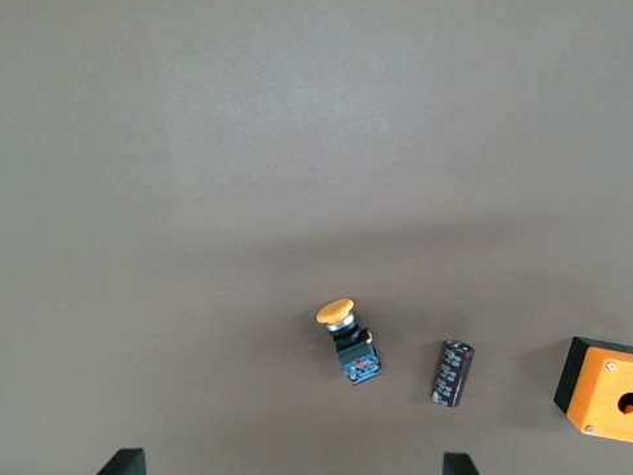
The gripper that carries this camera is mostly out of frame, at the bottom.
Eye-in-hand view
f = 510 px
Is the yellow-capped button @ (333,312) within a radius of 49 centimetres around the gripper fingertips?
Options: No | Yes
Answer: Yes
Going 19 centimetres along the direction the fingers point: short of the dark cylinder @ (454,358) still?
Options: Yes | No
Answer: Yes
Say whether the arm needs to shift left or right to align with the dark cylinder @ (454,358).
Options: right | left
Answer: right
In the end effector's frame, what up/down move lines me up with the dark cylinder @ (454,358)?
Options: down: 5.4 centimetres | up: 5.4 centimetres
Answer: down: 5.4 centimetres
